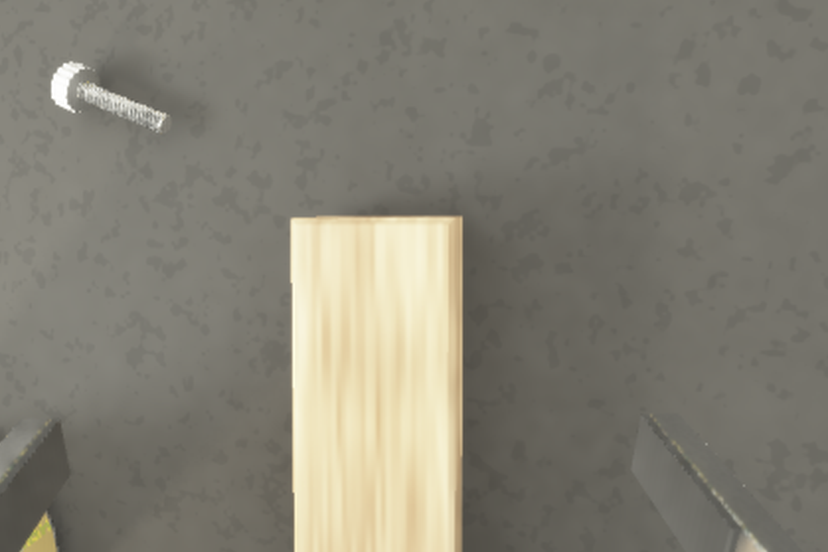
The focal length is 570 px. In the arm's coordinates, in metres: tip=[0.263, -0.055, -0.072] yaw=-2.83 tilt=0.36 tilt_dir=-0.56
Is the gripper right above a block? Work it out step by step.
Block: pixel (378, 402)
Going straight down, the gripper lands at: (372, 407)
Error right in the picture ≈ 0.002 m
Error up in the picture ≈ 0.002 m
Picture right, in the arm's axes = (cos(yaw), sin(yaw)) = (cos(-2.83), sin(-2.83)) = (-0.952, -0.307)
Picture up, in the arm's axes = (-sin(yaw), cos(yaw)) = (0.307, -0.952)
Move = error right · picture right + error up · picture up = 0.002 · (-0.952, -0.307) + 0.002 · (0.307, -0.952) = (-0.001, -0.003) m
Goal = tip + move = (0.263, -0.055) + (-0.001, -0.003) = (0.262, -0.058) m
Length of the move = √((-0.001)² + (-0.003)²) = 0.003 m
Lined up (within 0.02 m)? 0.003 < 0.02, so yes
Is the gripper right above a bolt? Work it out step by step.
Bolt: pixel (85, 92)
Going straight down, the gripper lands at: (372, 407)
Error right in the picture ≈ -0.093 m
Error up in the picture ≈ 0.080 m
Picture right, in the arm's axes = (cos(yaw), sin(yaw)) = (cos(-2.83), sin(-2.83)) = (-0.952, -0.307)
Picture up, in the arm's axes = (-sin(yaw), cos(yaw)) = (0.307, -0.952)
Move = error right · picture right + error up · picture up = -0.093 · (-0.952, -0.307) + 0.080 · (0.307, -0.952) = (0.113, -0.048) m
Goal = tip + move = (0.263, -0.055) + (0.113, -0.048) = (0.376, -0.103) m
Length of the move = √(0.113² + (-0.048)²) = 0.123 m
Lined up (within 0.02 m)? 0.123 ≥ 0.02, so no
